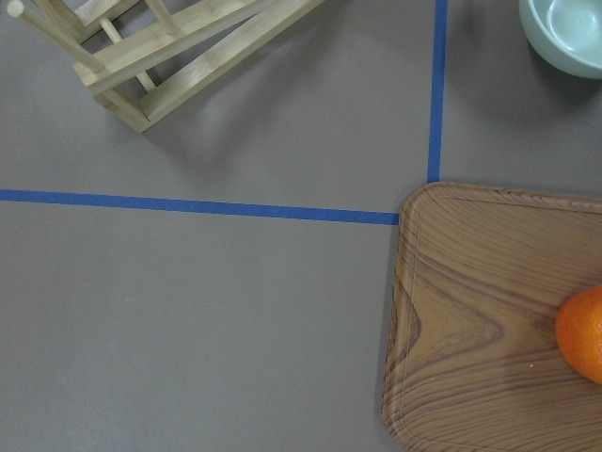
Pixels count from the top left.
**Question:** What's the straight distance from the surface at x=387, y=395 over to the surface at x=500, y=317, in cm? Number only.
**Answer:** 10.9

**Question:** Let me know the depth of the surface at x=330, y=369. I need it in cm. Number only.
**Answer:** 35.9

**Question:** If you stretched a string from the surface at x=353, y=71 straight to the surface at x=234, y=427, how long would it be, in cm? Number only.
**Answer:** 31.7

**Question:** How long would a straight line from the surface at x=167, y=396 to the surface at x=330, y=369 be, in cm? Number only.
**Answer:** 13.8

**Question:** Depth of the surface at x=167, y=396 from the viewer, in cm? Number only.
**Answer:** 36.6

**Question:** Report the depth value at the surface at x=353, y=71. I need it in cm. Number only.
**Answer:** 37.8

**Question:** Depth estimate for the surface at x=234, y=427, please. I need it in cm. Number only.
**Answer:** 36.0

